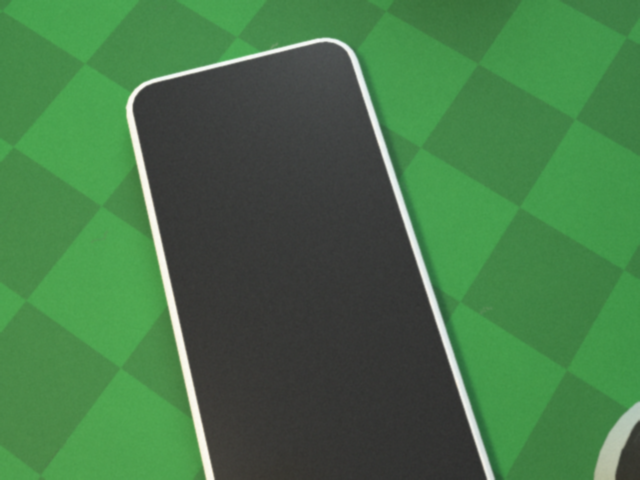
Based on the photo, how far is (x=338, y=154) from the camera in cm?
21.7

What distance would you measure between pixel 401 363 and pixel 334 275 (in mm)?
30

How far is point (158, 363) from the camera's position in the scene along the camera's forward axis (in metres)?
0.208

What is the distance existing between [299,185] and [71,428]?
9.3 cm

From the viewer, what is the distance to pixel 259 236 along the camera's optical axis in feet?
0.690

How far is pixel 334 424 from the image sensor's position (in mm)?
195

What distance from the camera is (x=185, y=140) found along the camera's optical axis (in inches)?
8.62

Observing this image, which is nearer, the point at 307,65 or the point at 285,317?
the point at 285,317

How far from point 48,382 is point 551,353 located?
141 millimetres

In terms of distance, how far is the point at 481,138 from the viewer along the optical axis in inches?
8.96

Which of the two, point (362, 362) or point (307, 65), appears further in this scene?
point (307, 65)

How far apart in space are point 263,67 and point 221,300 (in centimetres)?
7.3

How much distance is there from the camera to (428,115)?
0.230m

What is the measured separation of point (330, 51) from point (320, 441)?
11.6cm

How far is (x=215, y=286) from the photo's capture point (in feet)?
0.676

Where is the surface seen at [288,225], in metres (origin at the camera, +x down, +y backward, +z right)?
(-0.004, -0.211, -0.009)

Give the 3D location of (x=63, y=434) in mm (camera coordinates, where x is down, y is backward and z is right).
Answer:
(53, -203, -70)

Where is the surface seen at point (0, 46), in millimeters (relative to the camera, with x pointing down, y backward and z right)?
(-62, -238, -103)

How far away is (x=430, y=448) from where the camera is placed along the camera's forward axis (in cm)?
19.3

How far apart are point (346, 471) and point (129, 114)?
121mm
